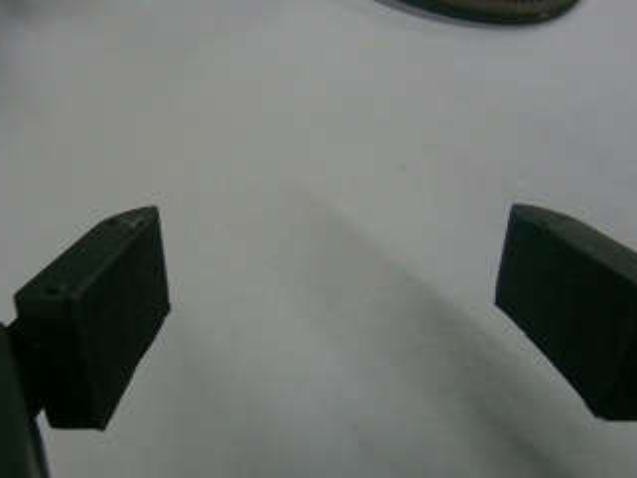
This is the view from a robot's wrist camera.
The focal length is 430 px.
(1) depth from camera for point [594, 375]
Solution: 76 millimeters
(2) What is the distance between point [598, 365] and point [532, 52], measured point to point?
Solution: 146 millimeters
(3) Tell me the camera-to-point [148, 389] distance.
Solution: 148 millimeters
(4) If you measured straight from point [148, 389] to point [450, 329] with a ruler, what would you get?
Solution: 103 millimeters
